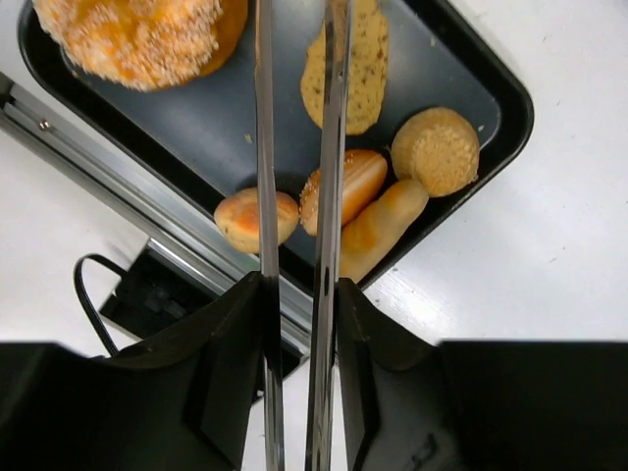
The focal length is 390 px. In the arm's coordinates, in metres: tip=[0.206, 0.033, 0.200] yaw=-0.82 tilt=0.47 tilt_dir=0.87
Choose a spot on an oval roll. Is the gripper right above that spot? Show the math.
Oval roll: pixel (358, 177)
Spot straight below the gripper: (320, 174)
Error right in the image ≈ 0.029 m
Error up in the image ≈ 0.003 m
Image right, in the arm's axes = (cos(yaw), sin(yaw)) = (cos(-0.82), sin(-0.82)) = (0.682, -0.731)
Image up, in the arm's axes = (-sin(yaw), cos(yaw)) = (0.731, 0.682)
Move = error right × image right + error up × image up = 0.029 × (0.682, -0.731) + 0.003 × (0.731, 0.682) = (0.022, -0.019) m
Target = tip + move = (0.206, 0.033) + (0.022, -0.019) = (0.228, 0.014) m
Distance to move = √(0.022² + (-0.019)²) = 0.029 m
Lined up (within 0.02 m)? 0.029 ≥ 0.02, so no
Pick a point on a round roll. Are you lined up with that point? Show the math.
Round roll: pixel (437, 149)
Spot straight below the gripper: (320, 174)
Error right in the image ≈ 0.084 m
Error up in the image ≈ 0.023 m
Image right, in the arm's axes = (cos(yaw), sin(yaw)) = (cos(-0.82), sin(-0.82)) = (0.682, -0.731)
Image up, in the arm's axes = (-sin(yaw), cos(yaw)) = (0.731, 0.682)
Move = error right × image right + error up × image up = 0.084 × (0.682, -0.731) + 0.023 × (0.731, 0.682) = (0.074, -0.046) m
Target = tip + move = (0.206, 0.033) + (0.074, -0.046) = (0.280, -0.013) m
Distance to move = √(0.074² + (-0.046)²) = 0.087 m
Lined up (within 0.02 m)? 0.087 ≥ 0.02, so no
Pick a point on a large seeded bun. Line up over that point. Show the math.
Large seeded bun: pixel (148, 33)
Spot straight below the gripper: (320, 174)
Error right in the image ≈ -0.100 m
Error up in the image ≈ 0.095 m
Image right, in the arm's axes = (cos(yaw), sin(yaw)) = (cos(-0.82), sin(-0.82)) = (0.682, -0.731)
Image up, in the arm's axes = (-sin(yaw), cos(yaw)) = (0.731, 0.682)
Move = error right × image right + error up × image up = -0.100 × (0.682, -0.731) + 0.095 × (0.731, 0.682) = (0.001, 0.138) m
Target = tip + move = (0.206, 0.033) + (0.001, 0.138) = (0.207, 0.171) m
Distance to move = √(0.001² + 0.138²) = 0.138 m
Already lined up (within 0.02 m)? 0.138 ≥ 0.02, so no
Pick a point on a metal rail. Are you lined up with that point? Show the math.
Metal rail: pixel (99, 147)
Spot straight below the gripper: (320, 174)
Error right in the image ≈ -0.199 m
Error up in the image ≈ 0.011 m
Image right, in the arm's axes = (cos(yaw), sin(yaw)) = (cos(-0.82), sin(-0.82)) = (0.682, -0.731)
Image up, in the arm's axes = (-sin(yaw), cos(yaw)) = (0.731, 0.682)
Move = error right × image right + error up × image up = -0.199 × (0.682, -0.731) + 0.011 × (0.731, 0.682) = (-0.128, 0.153) m
Target = tip + move = (0.206, 0.033) + (-0.128, 0.153) = (0.078, 0.186) m
Distance to move = √((-0.128)² + 0.153²) = 0.199 m
Lined up (within 0.02 m)? 0.199 ≥ 0.02, so no
